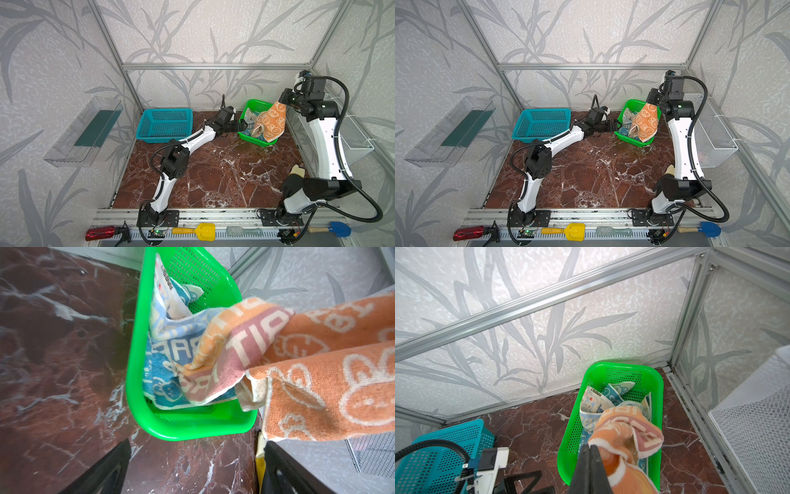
Measured in 3D, the distance from the teal-blue bunny towel near x=164, y=369 to the orange towel near x=331, y=386 is 19.4 cm.
The striped RABBIT towel near x=241, y=347 lies at a distance from the basket near x=136, y=353 of about 12.5 cm.
The actual distance between point x=174, y=367 and point x=83, y=435 is close to 15.0 cm.
The orange towel near x=331, y=386 appears at a camera distance of 11.2 cm.
Along the camera's viewing axis, the basket near x=136, y=353 is 16.2 cm out.
Of the striped RABBIT towel near x=241, y=347 and point x=271, y=444, the one farther from the camera is the striped RABBIT towel near x=241, y=347.
The teal-blue bunny towel near x=164, y=369 sits 22.0 cm from the camera.
